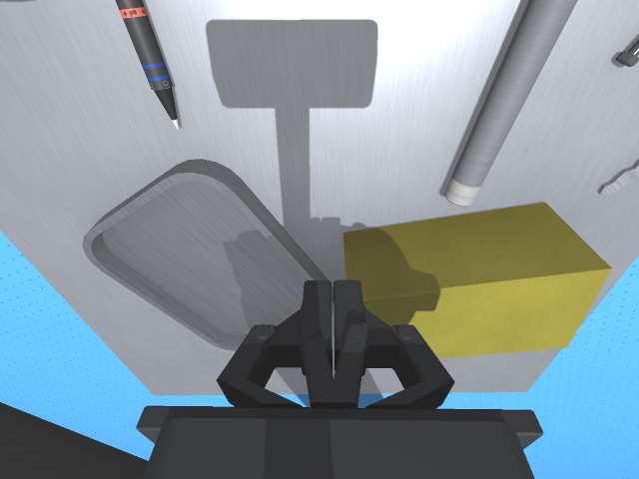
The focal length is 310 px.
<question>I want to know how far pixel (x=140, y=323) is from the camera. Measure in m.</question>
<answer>0.243</answer>
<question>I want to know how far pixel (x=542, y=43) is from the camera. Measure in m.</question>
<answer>0.107</answer>
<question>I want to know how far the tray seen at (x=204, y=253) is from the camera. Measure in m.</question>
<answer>0.189</answer>
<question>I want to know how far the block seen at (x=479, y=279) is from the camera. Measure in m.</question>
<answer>0.134</answer>
